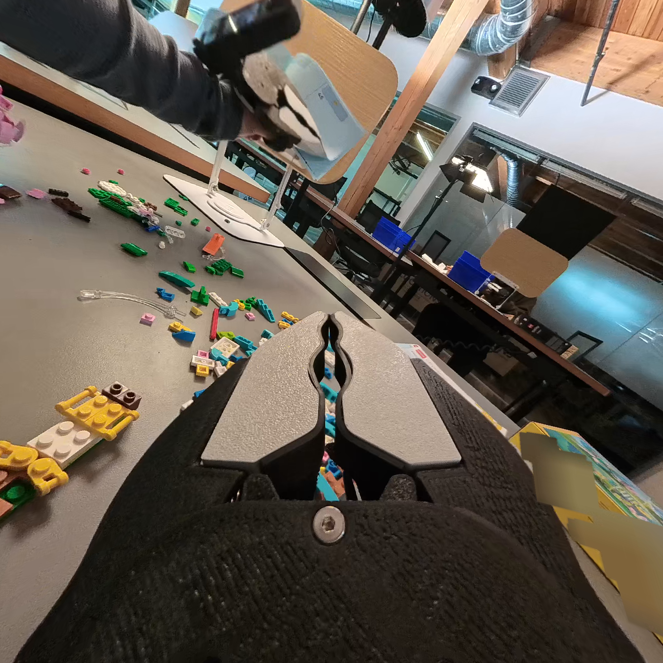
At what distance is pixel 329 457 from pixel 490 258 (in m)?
1.619

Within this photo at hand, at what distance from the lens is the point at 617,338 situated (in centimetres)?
287.7

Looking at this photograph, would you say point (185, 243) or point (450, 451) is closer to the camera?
point (450, 451)

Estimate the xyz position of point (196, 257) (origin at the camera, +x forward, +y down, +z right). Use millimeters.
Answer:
(346, -93, -168)

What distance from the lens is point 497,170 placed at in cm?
364.2

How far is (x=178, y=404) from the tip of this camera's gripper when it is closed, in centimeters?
11.6

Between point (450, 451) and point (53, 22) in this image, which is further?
point (53, 22)

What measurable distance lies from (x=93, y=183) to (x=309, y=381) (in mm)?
442

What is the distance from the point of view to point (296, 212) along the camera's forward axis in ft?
7.196

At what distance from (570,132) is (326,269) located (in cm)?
390.6

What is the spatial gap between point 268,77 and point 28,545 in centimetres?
47.1

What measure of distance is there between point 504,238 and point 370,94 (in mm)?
1259

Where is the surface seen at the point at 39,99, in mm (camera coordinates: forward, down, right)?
(452, -377, -474)

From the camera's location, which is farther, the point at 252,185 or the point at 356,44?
the point at 252,185

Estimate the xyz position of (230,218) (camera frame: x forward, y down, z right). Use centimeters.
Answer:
(54.7, -22.3, -19.8)

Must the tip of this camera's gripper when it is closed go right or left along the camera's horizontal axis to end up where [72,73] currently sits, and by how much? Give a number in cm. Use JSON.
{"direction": "left", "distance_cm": 24.7}

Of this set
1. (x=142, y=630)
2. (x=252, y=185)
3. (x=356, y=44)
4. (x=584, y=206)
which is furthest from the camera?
(x=584, y=206)

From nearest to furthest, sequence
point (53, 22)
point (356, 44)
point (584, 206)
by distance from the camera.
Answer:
point (53, 22) → point (356, 44) → point (584, 206)

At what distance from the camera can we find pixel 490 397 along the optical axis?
3.279 meters

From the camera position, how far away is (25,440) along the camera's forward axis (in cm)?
12.1

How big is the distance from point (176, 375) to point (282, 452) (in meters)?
0.157

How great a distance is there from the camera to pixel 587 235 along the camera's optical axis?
1225 mm

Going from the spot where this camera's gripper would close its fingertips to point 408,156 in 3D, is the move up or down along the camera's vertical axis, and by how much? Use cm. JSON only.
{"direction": "up", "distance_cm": 253.5}

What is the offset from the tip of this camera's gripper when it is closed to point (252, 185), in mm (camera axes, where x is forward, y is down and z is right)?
(632, -398, -220)

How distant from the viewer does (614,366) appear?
9.510ft

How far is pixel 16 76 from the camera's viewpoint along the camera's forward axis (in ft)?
1.358

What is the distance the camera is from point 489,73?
3.233 meters
